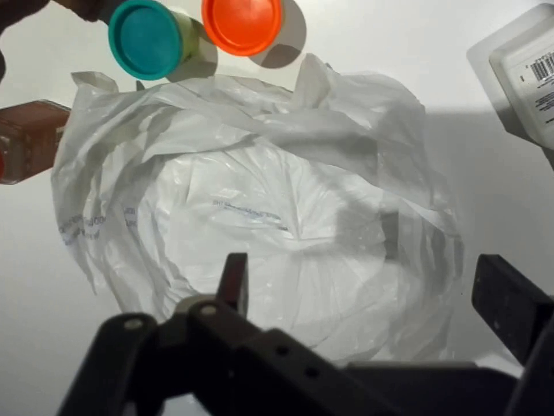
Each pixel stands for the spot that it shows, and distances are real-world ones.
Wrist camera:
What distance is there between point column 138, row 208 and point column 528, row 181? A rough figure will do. 33 centimetres.
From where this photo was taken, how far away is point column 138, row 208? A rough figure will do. 40 centimetres.
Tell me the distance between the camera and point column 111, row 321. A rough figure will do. 11 centimetres.
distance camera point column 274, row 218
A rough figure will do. 37 centimetres.
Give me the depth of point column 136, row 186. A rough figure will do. 39 centimetres.
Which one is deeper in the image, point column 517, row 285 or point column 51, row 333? Point column 51, row 333.
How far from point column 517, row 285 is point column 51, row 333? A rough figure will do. 52 centimetres.
